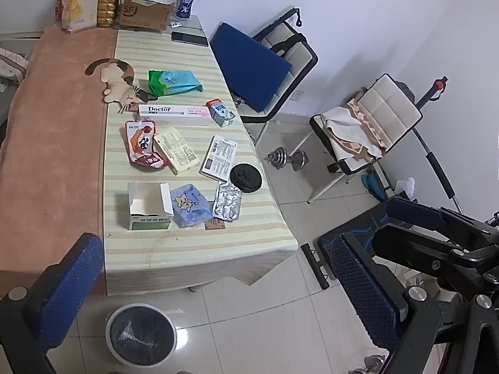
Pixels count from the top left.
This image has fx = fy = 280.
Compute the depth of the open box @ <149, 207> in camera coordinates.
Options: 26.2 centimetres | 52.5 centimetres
52.5 centimetres
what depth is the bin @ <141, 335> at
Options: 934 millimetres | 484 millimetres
934 millimetres
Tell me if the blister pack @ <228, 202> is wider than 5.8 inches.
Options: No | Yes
No
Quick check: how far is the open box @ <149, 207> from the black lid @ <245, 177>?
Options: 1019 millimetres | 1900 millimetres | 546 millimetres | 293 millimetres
293 millimetres
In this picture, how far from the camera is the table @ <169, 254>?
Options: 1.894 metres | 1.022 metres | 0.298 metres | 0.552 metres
0.552 metres
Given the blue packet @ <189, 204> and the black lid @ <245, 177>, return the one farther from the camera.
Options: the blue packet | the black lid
the black lid
